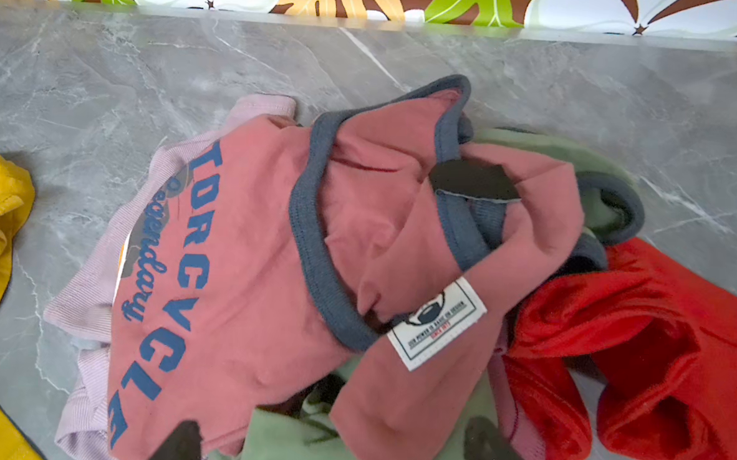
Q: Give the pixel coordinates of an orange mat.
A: I can't spot any orange mat.
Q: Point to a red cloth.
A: (670, 348)
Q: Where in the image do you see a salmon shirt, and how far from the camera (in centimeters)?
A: (249, 297), 23 centimetres
